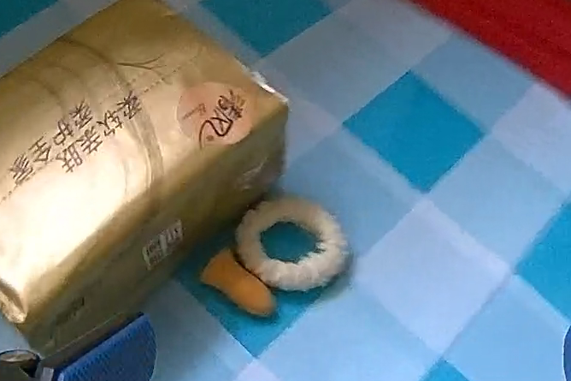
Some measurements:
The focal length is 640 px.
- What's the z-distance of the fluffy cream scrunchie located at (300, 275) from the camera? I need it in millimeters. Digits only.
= 259
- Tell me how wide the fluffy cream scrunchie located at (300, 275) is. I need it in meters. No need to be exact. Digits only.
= 0.05
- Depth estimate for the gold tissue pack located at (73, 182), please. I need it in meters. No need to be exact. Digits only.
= 0.21
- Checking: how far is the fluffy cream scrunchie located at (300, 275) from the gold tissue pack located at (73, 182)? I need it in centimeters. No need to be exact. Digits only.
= 10
